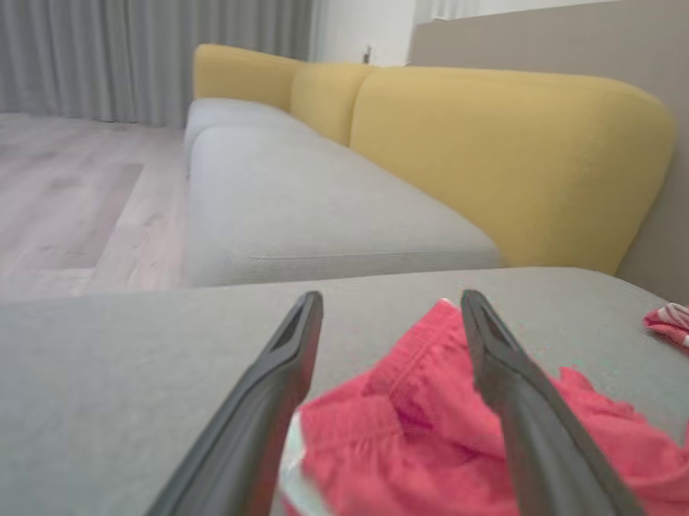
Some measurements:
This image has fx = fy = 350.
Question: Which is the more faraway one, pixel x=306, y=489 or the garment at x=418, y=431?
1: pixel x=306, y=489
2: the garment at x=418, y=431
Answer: 2: the garment at x=418, y=431

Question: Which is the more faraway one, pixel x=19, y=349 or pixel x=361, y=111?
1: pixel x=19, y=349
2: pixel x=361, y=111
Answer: 2: pixel x=361, y=111

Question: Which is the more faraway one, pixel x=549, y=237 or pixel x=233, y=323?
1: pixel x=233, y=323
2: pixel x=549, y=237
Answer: 2: pixel x=549, y=237

